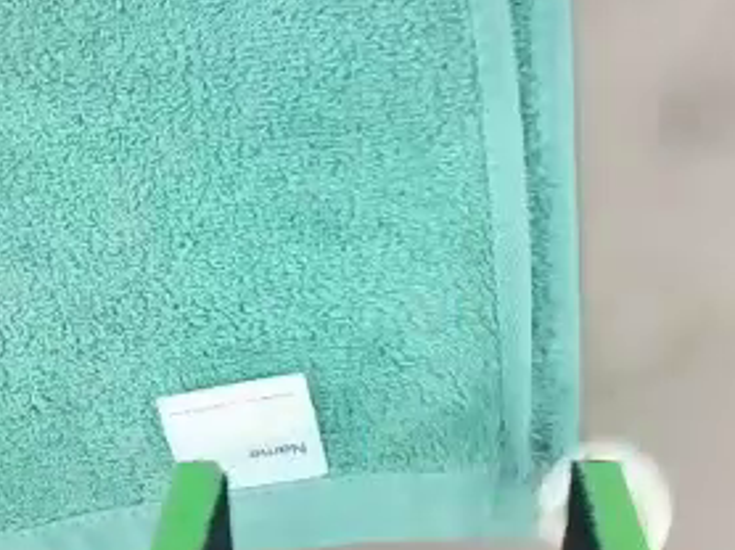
is the small white label @ <236, 429> thinner than 0.6 in across
Write 1 for yes and 0 for no. 0
Along the viewing direction, how far away is the small white label @ <236, 429>, in inches? Roughly is fine. Number only. 9
